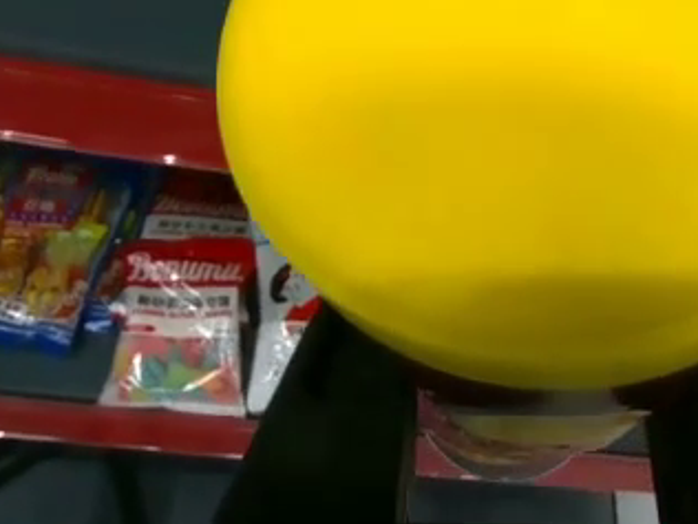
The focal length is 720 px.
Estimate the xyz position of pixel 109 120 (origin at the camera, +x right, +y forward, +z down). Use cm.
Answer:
(-11.4, 37.3, -6.9)

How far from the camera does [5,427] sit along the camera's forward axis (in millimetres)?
729

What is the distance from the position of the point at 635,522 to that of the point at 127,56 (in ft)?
3.175

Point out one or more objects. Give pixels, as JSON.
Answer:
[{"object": "yellow-lidded chip can", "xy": [546, 78]}]

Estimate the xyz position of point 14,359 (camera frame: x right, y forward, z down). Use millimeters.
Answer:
(-295, 719, 86)

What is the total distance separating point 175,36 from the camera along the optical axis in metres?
0.383

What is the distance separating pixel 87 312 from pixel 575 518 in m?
0.712

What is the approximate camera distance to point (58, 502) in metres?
1.045

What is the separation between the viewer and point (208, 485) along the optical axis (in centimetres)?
105.7

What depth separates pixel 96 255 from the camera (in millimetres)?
756

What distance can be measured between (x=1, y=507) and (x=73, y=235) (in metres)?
0.473

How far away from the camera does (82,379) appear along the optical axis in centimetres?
71.3

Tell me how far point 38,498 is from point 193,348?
0.477m

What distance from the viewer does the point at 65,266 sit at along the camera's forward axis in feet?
2.450

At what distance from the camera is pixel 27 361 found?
28.27 inches
